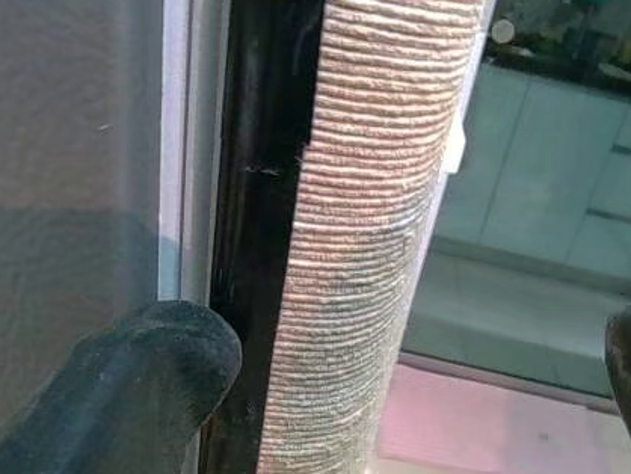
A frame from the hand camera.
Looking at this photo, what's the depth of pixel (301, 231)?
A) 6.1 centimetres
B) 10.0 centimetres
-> B
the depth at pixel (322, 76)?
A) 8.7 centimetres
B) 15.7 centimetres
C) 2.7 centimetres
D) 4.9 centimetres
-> A
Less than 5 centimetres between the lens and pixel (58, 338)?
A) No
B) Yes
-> A
